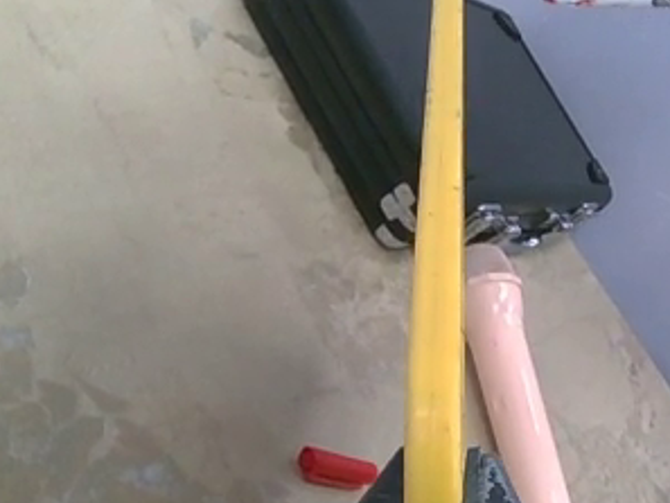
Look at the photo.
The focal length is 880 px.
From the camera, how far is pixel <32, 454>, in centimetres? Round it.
Depth: 32 cm.
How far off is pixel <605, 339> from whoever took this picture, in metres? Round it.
0.72 m or so.
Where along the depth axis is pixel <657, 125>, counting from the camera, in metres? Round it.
That's 0.76 m.
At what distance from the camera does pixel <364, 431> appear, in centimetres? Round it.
44 cm or so.
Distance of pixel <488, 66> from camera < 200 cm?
yes
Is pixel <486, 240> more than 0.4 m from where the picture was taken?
yes
